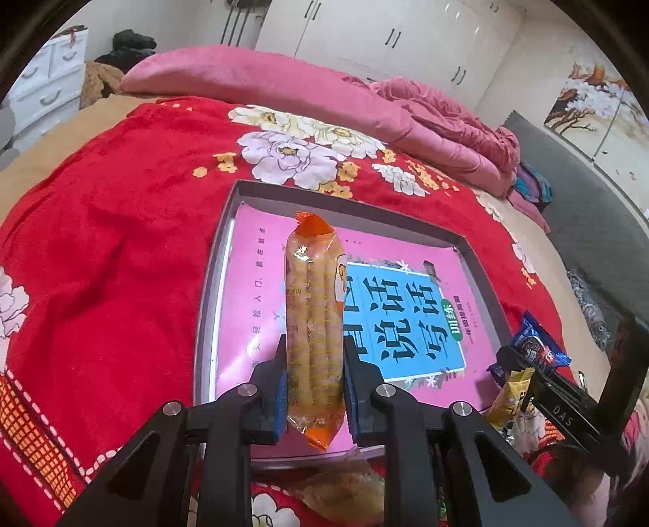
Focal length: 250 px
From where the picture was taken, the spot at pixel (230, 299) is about 17.5cm away.
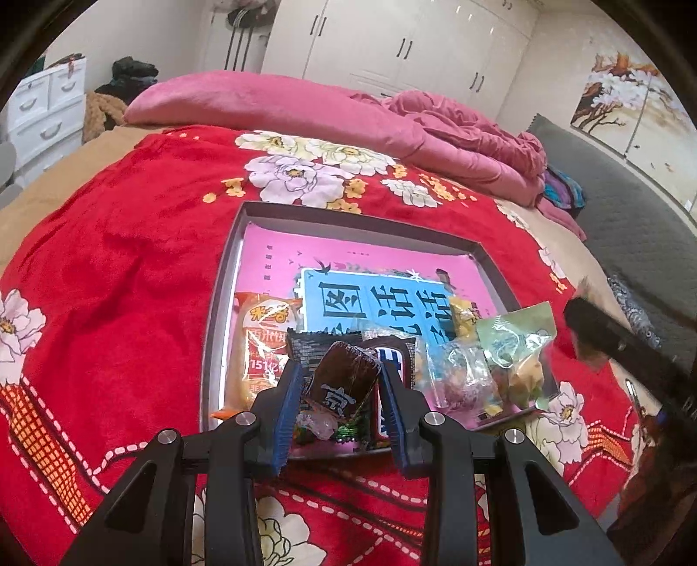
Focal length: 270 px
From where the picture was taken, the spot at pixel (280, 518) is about 10.8cm away.
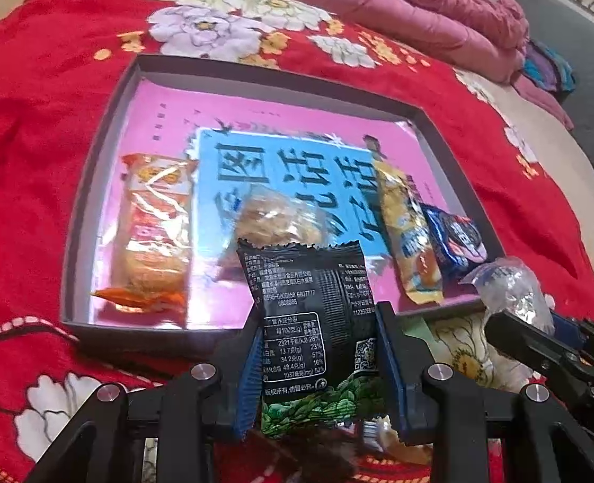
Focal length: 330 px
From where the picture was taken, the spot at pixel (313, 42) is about 35.5cm away.
